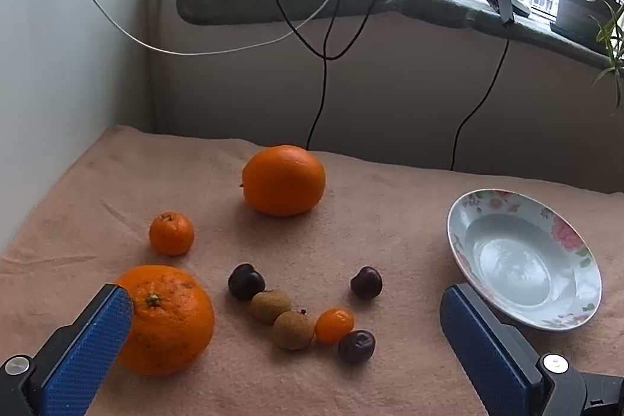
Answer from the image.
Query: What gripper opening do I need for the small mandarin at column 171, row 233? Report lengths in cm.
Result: 3.8 cm wide.
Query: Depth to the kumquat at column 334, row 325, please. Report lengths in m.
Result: The depth is 0.230 m.
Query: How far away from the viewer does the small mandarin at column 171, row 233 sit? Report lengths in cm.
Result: About 27.4 cm.
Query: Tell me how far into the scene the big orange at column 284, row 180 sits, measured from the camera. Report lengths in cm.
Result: It's about 31.1 cm away.
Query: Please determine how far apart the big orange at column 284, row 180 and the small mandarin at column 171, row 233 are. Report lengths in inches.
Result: Somewhere around 4.1 in.
